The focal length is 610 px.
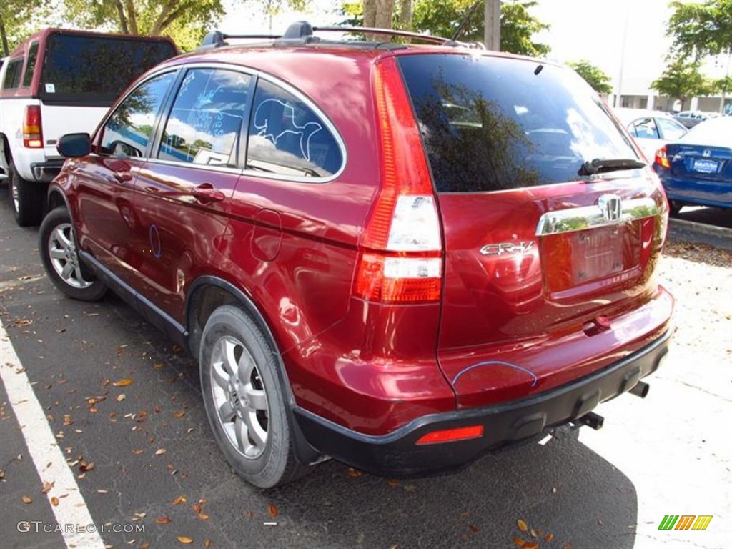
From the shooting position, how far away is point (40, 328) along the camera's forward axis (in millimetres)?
4492

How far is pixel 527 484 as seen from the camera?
111 inches

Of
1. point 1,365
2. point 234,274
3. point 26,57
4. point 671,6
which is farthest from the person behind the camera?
point 671,6

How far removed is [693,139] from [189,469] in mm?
7453

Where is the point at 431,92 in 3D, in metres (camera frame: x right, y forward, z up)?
(0.24, 2.20, 0.66)

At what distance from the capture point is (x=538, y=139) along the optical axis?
2391 mm

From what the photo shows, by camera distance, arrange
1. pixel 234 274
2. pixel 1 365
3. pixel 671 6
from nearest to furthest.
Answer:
1. pixel 234 274
2. pixel 1 365
3. pixel 671 6

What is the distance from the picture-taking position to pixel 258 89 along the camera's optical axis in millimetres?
2613

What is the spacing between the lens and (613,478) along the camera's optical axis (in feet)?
9.38

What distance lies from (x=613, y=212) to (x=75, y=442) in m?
2.74

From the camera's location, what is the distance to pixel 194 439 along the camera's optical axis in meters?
3.10

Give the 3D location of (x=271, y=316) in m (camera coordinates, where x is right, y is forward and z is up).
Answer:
(-0.36, 2.31, -0.16)

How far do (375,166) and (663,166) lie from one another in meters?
7.04

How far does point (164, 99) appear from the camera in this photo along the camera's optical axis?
339cm

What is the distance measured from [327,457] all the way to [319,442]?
0.21 metres

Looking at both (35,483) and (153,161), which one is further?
(153,161)

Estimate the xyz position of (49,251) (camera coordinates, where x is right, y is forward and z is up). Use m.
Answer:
(-2.61, 5.02, 0.19)

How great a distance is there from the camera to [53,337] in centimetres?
434

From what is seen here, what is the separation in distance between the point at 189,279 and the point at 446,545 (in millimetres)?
1643

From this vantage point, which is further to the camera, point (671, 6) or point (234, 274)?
point (671, 6)

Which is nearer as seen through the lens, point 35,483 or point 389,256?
point 389,256

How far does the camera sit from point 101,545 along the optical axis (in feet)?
7.82

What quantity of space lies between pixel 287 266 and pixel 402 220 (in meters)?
0.51
